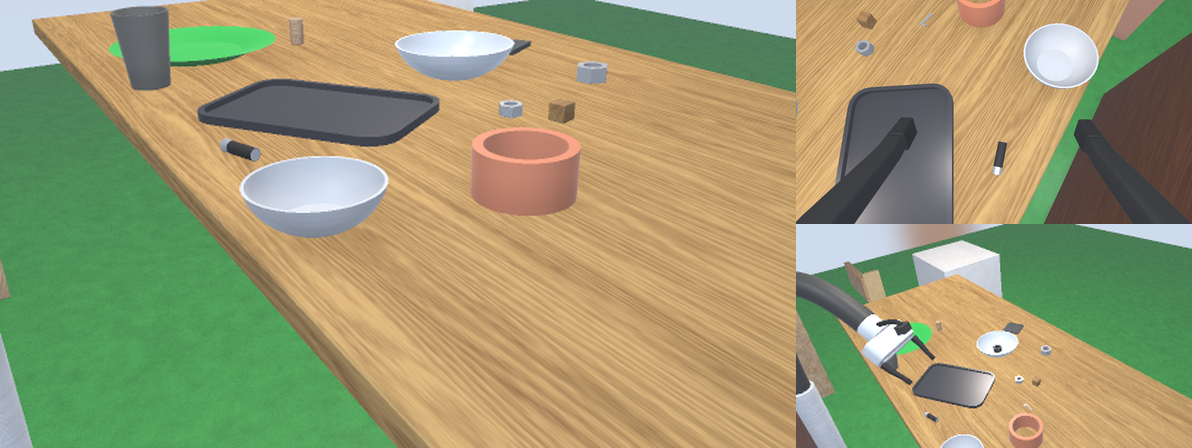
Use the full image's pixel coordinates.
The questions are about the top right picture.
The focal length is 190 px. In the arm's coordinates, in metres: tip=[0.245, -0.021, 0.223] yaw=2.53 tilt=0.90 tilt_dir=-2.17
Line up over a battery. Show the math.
Battery: at (999, 158)
Going straight down, the gripper lands at: (995, 151)
Offset right in the image ≈ 0.005 m
Offset up in the image ≈ -0.010 m
Image right, in the arm's axes = (cos(yaw), sin(yaw)) = (cos(2.53), sin(2.53)) = (-0.819, 0.574)
Image up, in the arm's axes = (-sin(yaw), cos(yaw)) = (-0.574, -0.819)
Move = offset right × image right + offset up × image up = 0.005 × (-0.819, 0.574) + (-0.010) × (-0.574, -0.819) = (0.002, 0.011) m
New position = tip + move = (0.245, -0.021) + (0.002, 0.011) = (0.247, -0.010) m
Length of the move = √(0.002² + 0.011²) = 0.011 m
Already lined up (within 0.02 m)? 0.011 < 0.02, so yes
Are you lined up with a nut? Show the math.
Nut: at (863, 45)
Going straight down, the gripper lands at: (995, 151)
Offset right in the image ≈ -0.255 m
Offset up in the image ≈ 0.196 m
Image right, in the arm's axes = (cos(yaw), sin(yaw)) = (cos(2.53), sin(2.53)) = (-0.819, 0.574)
Image up, in the arm's axes = (-sin(yaw), cos(yaw)) = (-0.574, -0.819)
Move = offset right × image right + offset up × image up = -0.255 × (-0.819, 0.574) + 0.196 × (-0.574, -0.819) = (0.096, -0.307) m
New position = tip + move = (0.245, -0.021) + (0.096, -0.307) = (0.341, -0.328) m
Length of the move = √(0.096² + (-0.307)²) = 0.322 m
Lined up (within 0.02 m)? 0.322 ≥ 0.02, so no
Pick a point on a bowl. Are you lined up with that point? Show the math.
Bowl: at (1061, 56)
Going straight down, the gripper lands at: (995, 151)
Offset right in the image ≈ 0.118 m
Offset up in the image ≈ 0.177 m
Image right, in the arm's axes = (cos(yaw), sin(yaw)) = (cos(2.53), sin(2.53)) = (-0.819, 0.574)
Image up, in the arm's axes = (-sin(yaw), cos(yaw)) = (-0.574, -0.819)
Move = offset right × image right + offset up × image up = 0.118 × (-0.819, 0.574) + 0.177 × (-0.574, -0.819) = (-0.198, -0.077) m
New position = tip + move = (0.245, -0.021) + (-0.198, -0.077) = (0.047, -0.098) m
Length of the move = √((-0.198)² + (-0.077)²) = 0.212 m
Lined up (within 0.02 m)? 0.212 ≥ 0.02, so no
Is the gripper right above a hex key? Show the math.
Hex key: at (925, 20)
Going straight down, the gripper lands at: (995, 151)
Offset right in the image ≈ -0.144 m
Offset up in the image ≈ 0.258 m
Image right, in the arm's axes = (cos(yaw), sin(yaw)) = (cos(2.53), sin(2.53)) = (-0.819, 0.574)
Image up, in the arm's axes = (-sin(yaw), cos(yaw)) = (-0.574, -0.819)
Move = offset right × image right + offset up × image up = -0.144 × (-0.819, 0.574) + 0.258 × (-0.574, -0.819) = (-0.030, -0.294) m
New position = tip + move = (0.245, -0.021) + (-0.030, -0.294) = (0.215, -0.315) m
Length of the move = √((-0.030)² + (-0.294)²) = 0.296 m
Lined up (within 0.02 m)? 0.296 ≥ 0.02, so no
